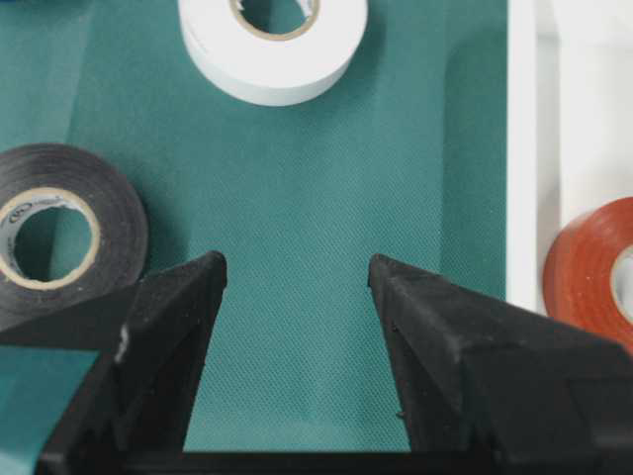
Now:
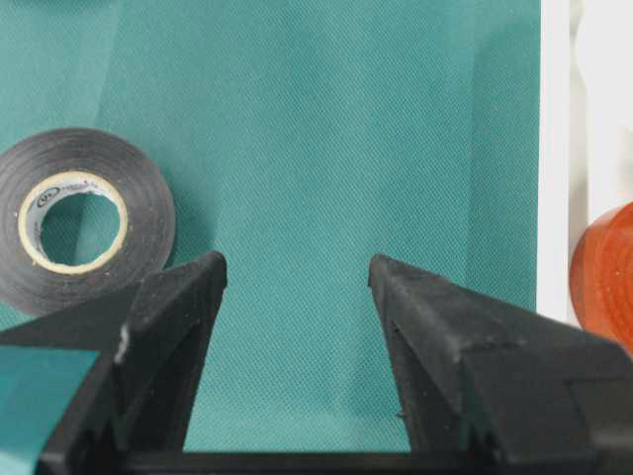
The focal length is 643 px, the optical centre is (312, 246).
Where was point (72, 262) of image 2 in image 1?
[45, 278]
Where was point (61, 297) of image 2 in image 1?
[34, 314]
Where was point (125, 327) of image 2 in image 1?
on the gripper
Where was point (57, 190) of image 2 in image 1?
[30, 205]
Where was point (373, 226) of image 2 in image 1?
[346, 234]
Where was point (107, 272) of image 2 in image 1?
[80, 287]
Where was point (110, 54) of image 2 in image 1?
[80, 68]
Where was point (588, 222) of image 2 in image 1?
[561, 225]
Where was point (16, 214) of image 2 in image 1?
out of view
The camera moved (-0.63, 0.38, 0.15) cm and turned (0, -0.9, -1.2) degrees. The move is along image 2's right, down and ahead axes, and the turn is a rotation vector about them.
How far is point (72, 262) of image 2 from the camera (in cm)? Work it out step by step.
In image 1: (45, 278)
Lens distortion: small
With the camera's turn undone = (45, 278) rotated by (0, 0.9, 1.2) degrees = (56, 272)
Parallax in x = 56 - 72 = -16 px
Pixels from centre = 56 - 312 = -256 px
Depth = (focal length * move right - pixels from centre * move ahead) / parallax = (643 * (-0.63) - (-256) * 0.15) / (-16) = (-405.09 - (-38.4)) / (-16) = -366.69 / (-16) = 22.9 cm
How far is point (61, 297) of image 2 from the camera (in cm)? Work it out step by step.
In image 1: (34, 314)
Lens distortion: small
With the camera's turn undone = (34, 314) rotated by (0, 0.9, 1.2) degrees = (45, 308)
Parallax in x = 45 - 61 = -16 px
Pixels from centre = 45 - 312 = -267 px
Depth = (focal length * move right - pixels from centre * move ahead) / parallax = (643 * (-0.63) - (-267) * 0.15) / (-16) = (-405.09 - (-40.05)) / (-16) = -365.04 / (-16) = 22.8 cm
